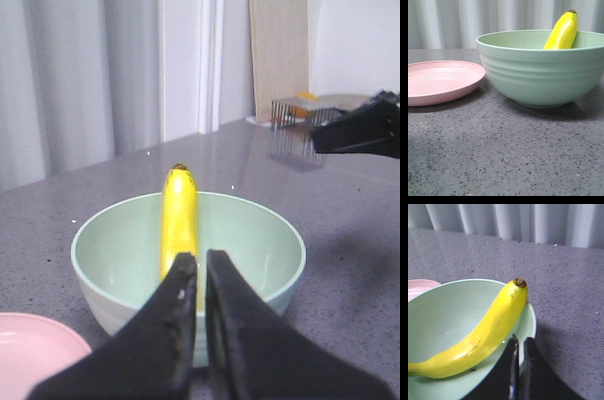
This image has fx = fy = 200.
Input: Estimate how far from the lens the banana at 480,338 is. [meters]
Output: Relative to the camera, the banana at 480,338 sits at a depth of 0.275 m.
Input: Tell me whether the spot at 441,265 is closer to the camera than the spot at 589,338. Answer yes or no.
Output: no
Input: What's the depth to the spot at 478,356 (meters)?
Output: Measured from the camera, the spot at 478,356 is 0.275 m away.
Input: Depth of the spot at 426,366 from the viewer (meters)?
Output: Measured from the camera, the spot at 426,366 is 0.269 m away.
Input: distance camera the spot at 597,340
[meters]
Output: The camera's distance to the spot at 597,340 comes out to 0.317 m.
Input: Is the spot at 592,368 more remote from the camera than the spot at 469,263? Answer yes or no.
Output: no
